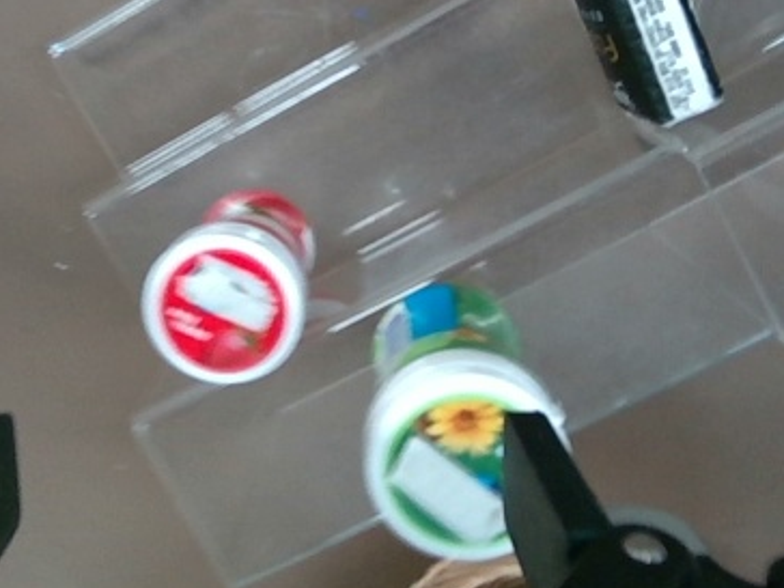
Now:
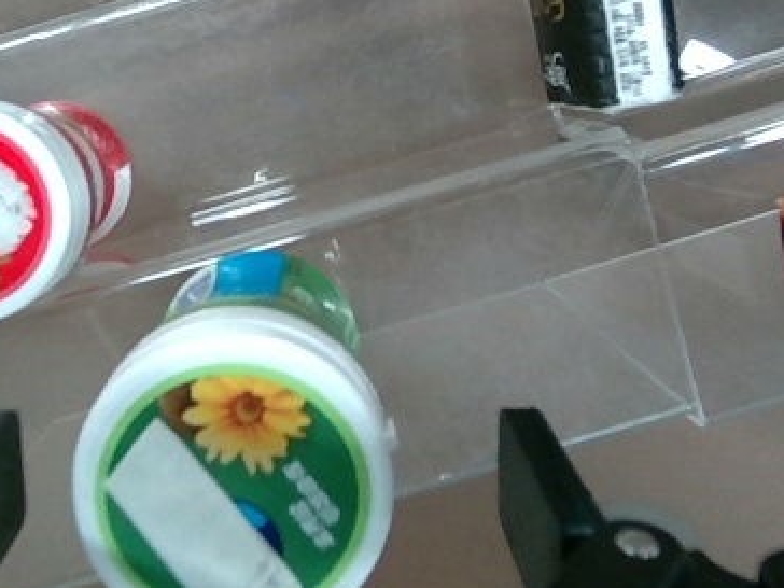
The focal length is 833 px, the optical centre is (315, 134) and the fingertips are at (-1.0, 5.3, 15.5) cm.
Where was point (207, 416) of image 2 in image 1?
[442, 429]
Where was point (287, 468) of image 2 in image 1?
[497, 450]
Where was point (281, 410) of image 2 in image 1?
[486, 416]
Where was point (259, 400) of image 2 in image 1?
[472, 413]
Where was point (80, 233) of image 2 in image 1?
[306, 304]
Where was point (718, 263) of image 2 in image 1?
[778, 213]
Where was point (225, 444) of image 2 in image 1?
[456, 443]
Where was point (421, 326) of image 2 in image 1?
[558, 313]
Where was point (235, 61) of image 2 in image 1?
[366, 127]
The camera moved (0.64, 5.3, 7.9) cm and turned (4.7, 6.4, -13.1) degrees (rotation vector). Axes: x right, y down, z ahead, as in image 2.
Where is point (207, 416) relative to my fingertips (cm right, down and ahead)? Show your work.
Match in image 1: (442, 429)
Lens distortion: small
Corrected for the turn = (442, 429) rotated by (-4.7, -6.4, 13.1) degrees = (272, 517)
Parallax in y = 517 - 416 = 101 px
Pixels from centre = 517 - 134 = 383 px
Depth = (focal length · move down - pixels from centre · move ahead) / parallax = (833 · 5.3 - 383 · 7.9) / 101 = (4414.9 - 3025.7) / 101 = 1389.2 / 101 = 13.8 cm
Right of the camera = (x - centre x) · depth / focal length = (207 - 315) · 13.8 / 833 = -1.8 cm
Down from the camera = (y - centre y) · depth / focal length = (416 - 134) · 13.8 / 833 = 4.7 cm
From the fingertips = (right, down, depth) - fingertips = (-1.8, 4.7, 13.8) - (-1.0, 5.3, 15.5) = (-0.8, -0.6, -1.7) cm
Between the fingers? yes
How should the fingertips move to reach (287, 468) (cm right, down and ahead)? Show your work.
Match in image 1: (497, 450)
Lens distortion: small
Corrected for the turn = (497, 450) rotated by (-4.7, -6.4, 13.1) degrees = (322, 549)
Parallax in y = 549 - 468 = 81 px
Pixels from centre = 549 - 134 = 415 px
Depth = (focal length · move down - pixels from centre · move ahead) / parallax = (833 · 5.3 - 415 · 7.9) / 81 = (4414.9 - 3278.5) / 81 = 1136.4 / 81 = 14.0 cm
Right of the camera = (x - centre x) · depth / focal length = (287 - 315) · 14.0 / 833 = -0.5 cm
Down from the camera = (y - centre y) · depth / focal length = (468 - 134) · 14.0 / 833 = 5.6 cm
From the fingertips = (right, down, depth) - fingertips = (-0.5, 5.6, 14.0) - (-1.0, 5.3, 15.5) = (0.5, 0.3, -1.5) cm
Between the fingers? yes
